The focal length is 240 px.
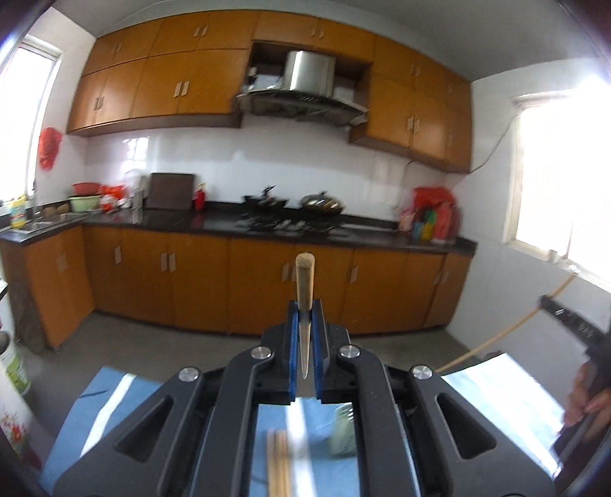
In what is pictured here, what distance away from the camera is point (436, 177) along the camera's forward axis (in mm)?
2013

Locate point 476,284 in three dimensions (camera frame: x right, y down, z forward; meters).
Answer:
(1.448, 0.291, 1.577)

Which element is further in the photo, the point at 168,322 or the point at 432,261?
the point at 432,261

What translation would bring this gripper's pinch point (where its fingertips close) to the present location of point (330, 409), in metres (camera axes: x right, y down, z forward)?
(0.054, 0.309, 0.289)

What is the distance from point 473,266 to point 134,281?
2604mm

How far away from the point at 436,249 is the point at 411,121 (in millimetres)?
1001

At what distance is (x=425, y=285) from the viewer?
162.8 centimetres

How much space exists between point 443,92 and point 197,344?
2755mm

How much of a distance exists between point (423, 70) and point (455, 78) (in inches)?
16.46

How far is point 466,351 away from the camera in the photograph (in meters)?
1.51

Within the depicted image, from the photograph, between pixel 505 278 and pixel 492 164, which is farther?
pixel 492 164

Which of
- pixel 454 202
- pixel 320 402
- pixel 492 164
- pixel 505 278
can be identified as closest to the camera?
pixel 320 402

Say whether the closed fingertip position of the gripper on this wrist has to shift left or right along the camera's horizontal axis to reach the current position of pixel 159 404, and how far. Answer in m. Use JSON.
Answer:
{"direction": "left", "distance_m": 0.041}

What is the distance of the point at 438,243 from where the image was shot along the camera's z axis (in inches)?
69.17

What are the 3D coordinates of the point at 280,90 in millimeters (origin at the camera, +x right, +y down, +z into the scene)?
(-149, -970, 1184)

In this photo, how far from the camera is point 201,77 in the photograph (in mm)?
1144

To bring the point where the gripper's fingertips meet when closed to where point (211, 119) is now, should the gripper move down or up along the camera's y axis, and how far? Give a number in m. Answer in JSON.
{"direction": "up", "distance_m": 0.944}

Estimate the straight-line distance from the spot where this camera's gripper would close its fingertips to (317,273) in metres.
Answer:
1.32

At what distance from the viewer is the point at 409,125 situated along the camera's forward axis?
1.47 meters

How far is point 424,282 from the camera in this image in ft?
5.30

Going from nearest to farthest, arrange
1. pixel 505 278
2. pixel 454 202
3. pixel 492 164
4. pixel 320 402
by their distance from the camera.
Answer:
pixel 320 402
pixel 505 278
pixel 492 164
pixel 454 202

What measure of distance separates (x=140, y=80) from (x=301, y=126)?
4.471 feet

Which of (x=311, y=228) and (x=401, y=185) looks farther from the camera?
(x=401, y=185)

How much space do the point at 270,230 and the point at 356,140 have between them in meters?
1.00

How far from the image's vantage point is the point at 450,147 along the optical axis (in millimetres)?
1571

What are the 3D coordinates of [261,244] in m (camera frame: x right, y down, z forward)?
(-0.250, -0.030, 1.333)

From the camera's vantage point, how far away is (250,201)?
1456 millimetres
